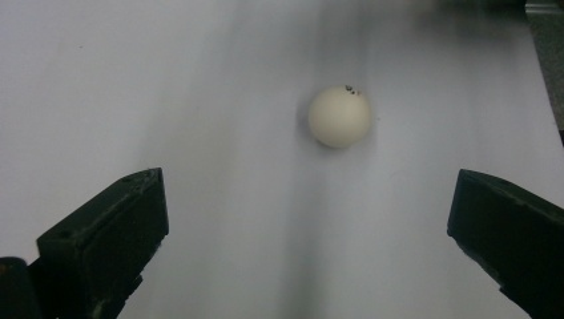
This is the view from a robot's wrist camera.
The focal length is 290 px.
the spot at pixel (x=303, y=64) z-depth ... 23.3 centimeters
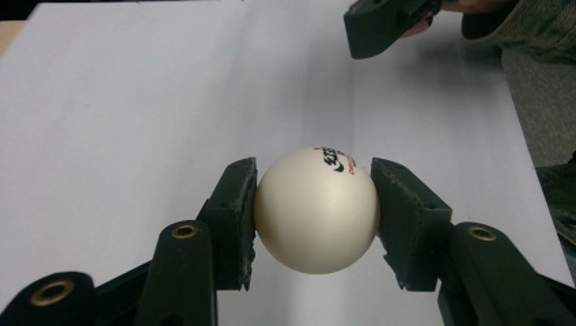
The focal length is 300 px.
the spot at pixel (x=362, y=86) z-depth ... 25.9 centimeters
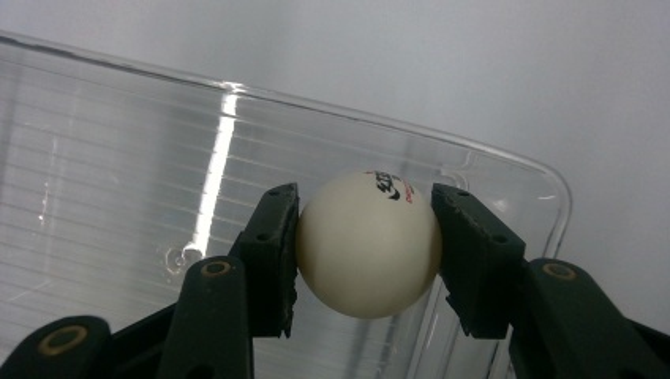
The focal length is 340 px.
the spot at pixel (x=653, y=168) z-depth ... 16.3 centimeters
